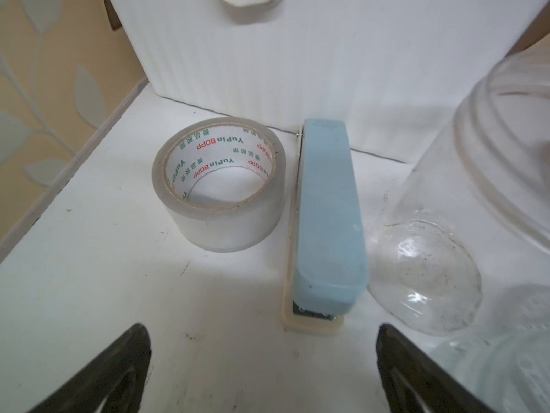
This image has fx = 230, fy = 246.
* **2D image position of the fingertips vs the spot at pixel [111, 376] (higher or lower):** Higher
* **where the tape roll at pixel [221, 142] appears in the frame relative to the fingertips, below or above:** Above
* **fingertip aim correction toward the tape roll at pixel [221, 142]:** Left: 0.04 m / up: 0.04 m
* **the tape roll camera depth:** 0.20 m
